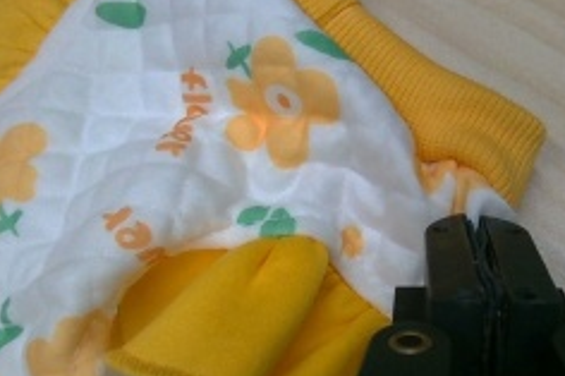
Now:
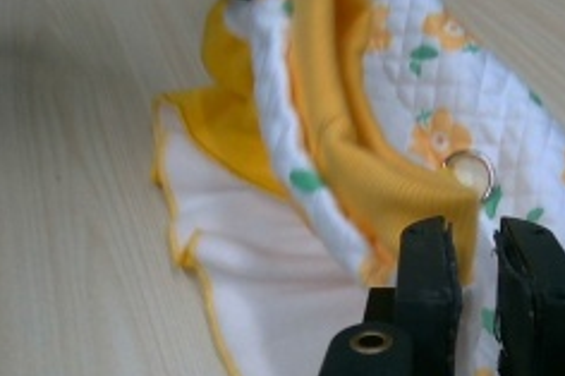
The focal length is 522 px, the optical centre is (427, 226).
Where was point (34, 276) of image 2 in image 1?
out of view
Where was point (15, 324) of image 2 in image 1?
out of view
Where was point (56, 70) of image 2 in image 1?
out of view
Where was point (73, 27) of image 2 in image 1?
out of view
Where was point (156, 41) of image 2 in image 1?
out of view
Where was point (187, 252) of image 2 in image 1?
out of view
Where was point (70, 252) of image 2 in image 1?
out of view
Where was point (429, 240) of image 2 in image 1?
on the gripper
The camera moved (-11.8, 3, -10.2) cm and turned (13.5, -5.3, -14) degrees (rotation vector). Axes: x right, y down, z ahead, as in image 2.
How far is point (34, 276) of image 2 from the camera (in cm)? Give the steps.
Match in image 1: out of view, so can't triangulate
Depth: about 21.2 cm
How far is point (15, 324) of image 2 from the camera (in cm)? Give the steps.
Match in image 1: out of view, so can't triangulate
Depth: about 20.0 cm
